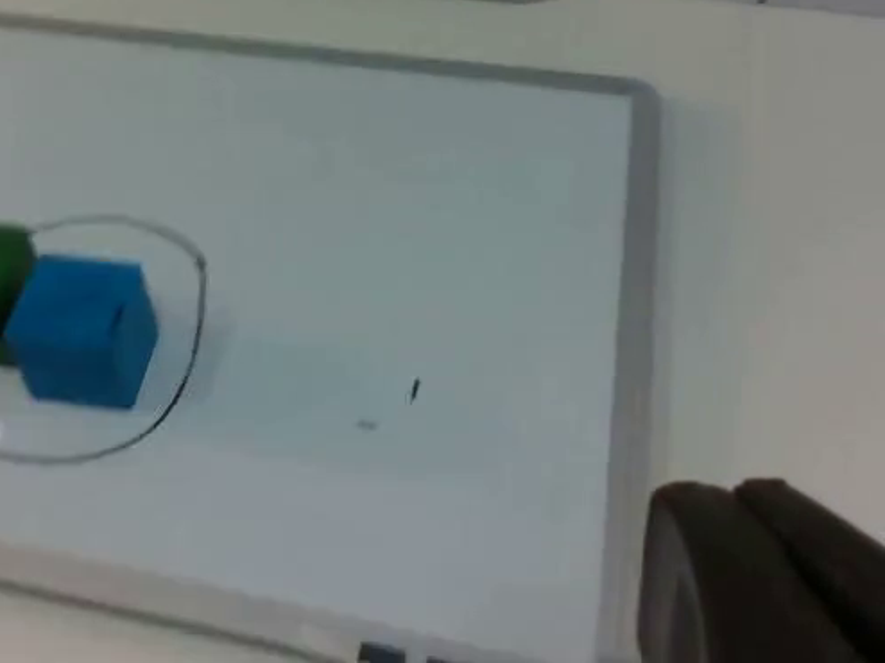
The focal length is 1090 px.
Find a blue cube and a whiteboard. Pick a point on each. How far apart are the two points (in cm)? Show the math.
Blue cube: at (83, 321), depth ≈ 47.2 cm
Whiteboard: at (380, 464), depth ≈ 47.2 cm
Gap across the image ≈ 14.3 cm
Depth gap = 47.2 − 47.2 = 0.0 cm
Straight-line distance = √(gap across the image² + depth gap²) = √(14.3² + 0.0²) = 14.3 cm
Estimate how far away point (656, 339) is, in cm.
51.9
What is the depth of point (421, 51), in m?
0.698
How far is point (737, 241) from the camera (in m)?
0.563
